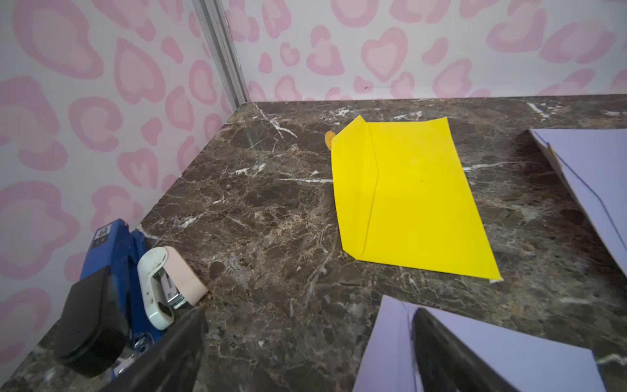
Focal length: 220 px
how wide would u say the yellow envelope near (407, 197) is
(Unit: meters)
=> about 0.142 m
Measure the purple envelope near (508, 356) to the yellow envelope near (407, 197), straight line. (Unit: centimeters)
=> about 13.3 cm
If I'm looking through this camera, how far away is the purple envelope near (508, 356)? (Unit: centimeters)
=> about 14.1 cm
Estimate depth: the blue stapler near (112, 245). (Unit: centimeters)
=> about 19.7 cm
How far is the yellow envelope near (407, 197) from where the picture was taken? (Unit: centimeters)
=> about 23.1 cm
